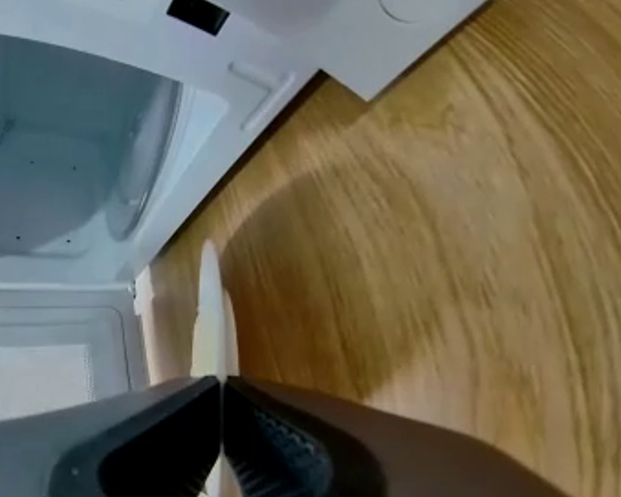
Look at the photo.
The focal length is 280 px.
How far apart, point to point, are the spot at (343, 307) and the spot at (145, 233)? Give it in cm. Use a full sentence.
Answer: The direct distance between the spot at (343, 307) and the spot at (145, 233) works out to 17.6 centimeters.
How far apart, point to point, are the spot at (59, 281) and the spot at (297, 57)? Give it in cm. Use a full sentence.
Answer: The direct distance between the spot at (59, 281) and the spot at (297, 57) works out to 32.9 centimeters.
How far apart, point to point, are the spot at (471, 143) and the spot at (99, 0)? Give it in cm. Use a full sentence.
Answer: The direct distance between the spot at (471, 143) and the spot at (99, 0) works out to 14.6 centimeters.
